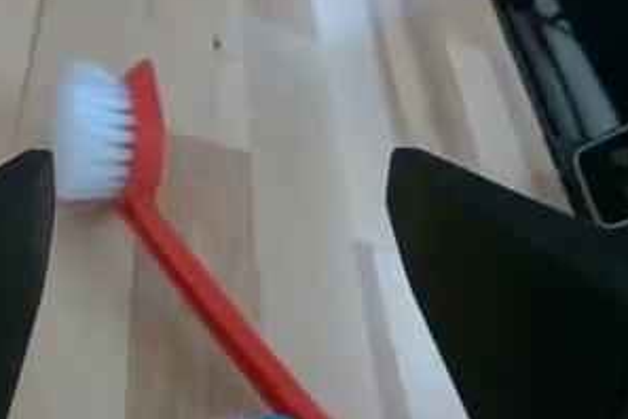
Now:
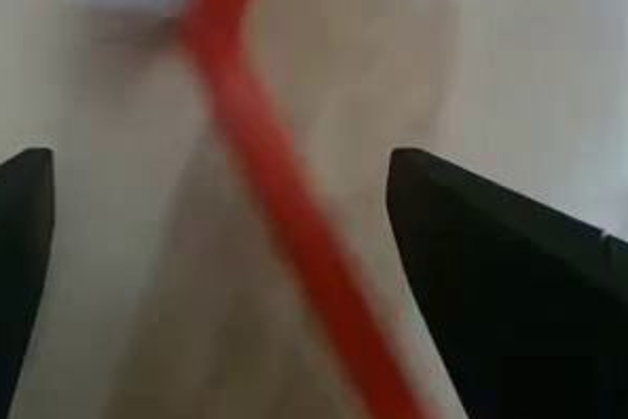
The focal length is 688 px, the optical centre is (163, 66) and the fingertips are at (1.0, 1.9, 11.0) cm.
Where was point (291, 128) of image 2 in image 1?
[180, 244]
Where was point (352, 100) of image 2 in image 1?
[207, 221]
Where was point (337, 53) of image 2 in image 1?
[193, 197]
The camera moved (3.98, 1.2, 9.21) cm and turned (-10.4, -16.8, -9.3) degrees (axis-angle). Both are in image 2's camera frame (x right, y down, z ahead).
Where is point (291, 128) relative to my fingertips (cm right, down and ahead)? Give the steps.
Match in image 1: (180, 244)
Lens distortion: small
Corrected for the turn = (180, 244) rotated by (10.4, 16.8, 9.3) degrees = (365, 137)
Shift in x = 365 − 291 = 74 px
Pixels from centre = 365 − 163 = 202 px
Depth = (focal length × move right − pixels from centre × move ahead) / shift = (688 × 3.98 − 202 × 9.21) / 74 = (2738.24 − 1860.42) / 74 = 877.82 / 74 = 11.9 cm
Right of the camera = (x − centre x) × depth / focal length = (291 − 163) × 11.9 / 688 = 2.2 cm
Down from the camera = (y − centre y) × depth / focal length = (128 − 66) × 11.9 / 688 = 1.1 cm
Offset = (right, down, depth) − fingertips = (2.2, 1.1, 11.9) − (1.0, 1.9, 11.0) = (1.2, -0.8, 0.9) cm
Between the fingers? maybe
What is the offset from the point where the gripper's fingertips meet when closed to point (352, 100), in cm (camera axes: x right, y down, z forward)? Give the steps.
Match in image 1: (207, 221)
Lens distortion: small
Corrected for the turn = (207, 221) rotated by (10.4, 16.8, 9.3) degrees = (398, 121)
Shift in x = 398 − 352 = 46 px
Pixels from centre = 398 − 163 = 235 px
Depth = (focal length × move right − pixels from centre × move ahead) / shift = (688 × 3.98 − 235 × 9.21) / 46 = (2738.24 − 2164.35) / 46 = 573.89 / 46 = 12.5 cm
Right of the camera = (x − centre x) × depth / focal length = (352 − 163) × 12.5 / 688 = 3.4 cm
Down from the camera = (y − centre y) × depth / focal length = (100 − 66) × 12.5 / 688 = 0.6 cm
Offset = (right, down, depth) − fingertips = (3.4, 0.6, 12.5) − (1.0, 1.9, 11.0) = (2.4, -1.3, 1.5) cm
Between the fingers? no
